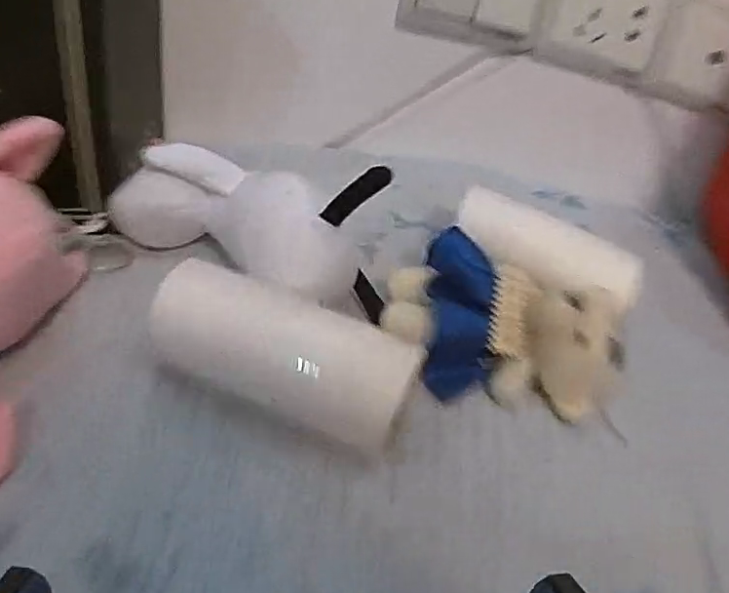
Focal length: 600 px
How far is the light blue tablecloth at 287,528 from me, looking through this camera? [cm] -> Roughly 19.1 cm
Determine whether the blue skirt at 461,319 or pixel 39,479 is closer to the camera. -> Pixel 39,479
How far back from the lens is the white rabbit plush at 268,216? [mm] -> Roughly 236 mm
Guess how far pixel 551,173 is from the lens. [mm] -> Roughly 394 mm
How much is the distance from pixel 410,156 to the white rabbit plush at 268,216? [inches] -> Roughly 7.0 in
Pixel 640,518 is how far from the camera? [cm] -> Roughly 21.9 cm
